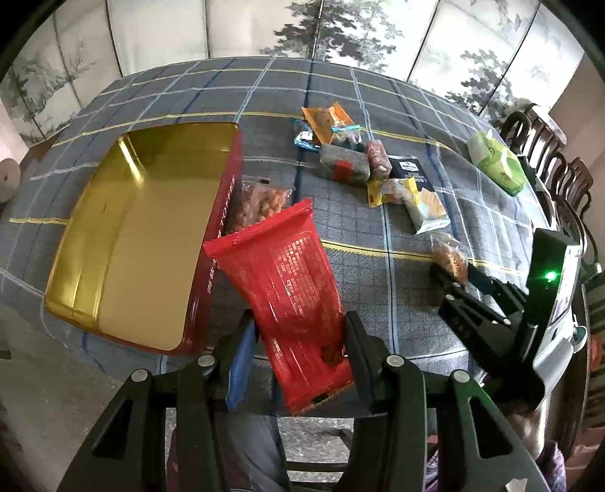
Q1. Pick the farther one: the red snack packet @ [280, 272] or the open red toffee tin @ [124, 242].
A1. the open red toffee tin

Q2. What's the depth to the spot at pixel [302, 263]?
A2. ~113 millimetres

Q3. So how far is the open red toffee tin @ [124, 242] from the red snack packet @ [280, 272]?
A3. ~205 millimetres

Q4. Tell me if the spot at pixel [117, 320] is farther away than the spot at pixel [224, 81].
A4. no

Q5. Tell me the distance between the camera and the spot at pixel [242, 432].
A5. ~210 millimetres

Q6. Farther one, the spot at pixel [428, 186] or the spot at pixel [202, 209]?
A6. the spot at pixel [428, 186]

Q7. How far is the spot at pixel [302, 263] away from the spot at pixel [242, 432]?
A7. ~234 millimetres

